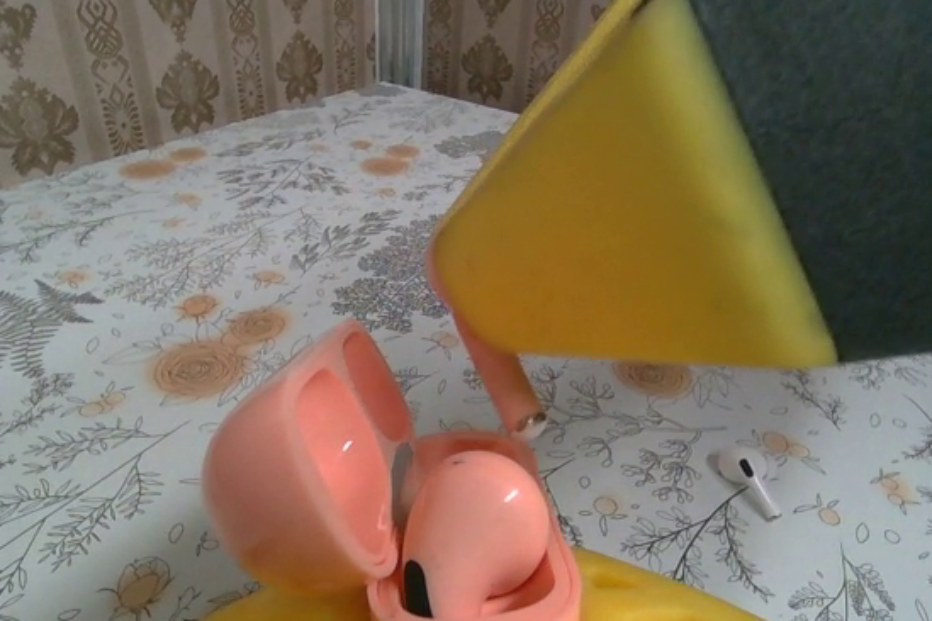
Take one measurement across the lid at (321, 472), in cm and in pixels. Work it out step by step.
True size ≈ 2.1 cm
Opposite edges: (259, 389), (393, 568)
Apparent size = √((393 − 259)² + (568 − 389)²) = 224 px
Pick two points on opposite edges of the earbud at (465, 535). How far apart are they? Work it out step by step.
True size ≈ 1.4 cm
Opposite edges: (404, 535), (547, 535)
Apparent size = 547 − 404 = 143 px
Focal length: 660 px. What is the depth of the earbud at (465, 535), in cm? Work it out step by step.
Depth = focal length × true size ÷ apparent size = 660 × 1.4 ÷ 143 = 6.5 cm
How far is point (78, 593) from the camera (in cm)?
21.3
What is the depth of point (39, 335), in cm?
32.4
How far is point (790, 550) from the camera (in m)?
0.245
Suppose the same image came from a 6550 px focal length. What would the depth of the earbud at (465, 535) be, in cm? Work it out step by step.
Depth = focal length × true size ÷ apparent size = 6550 × 1.4 ÷ 143 = 64.1 cm
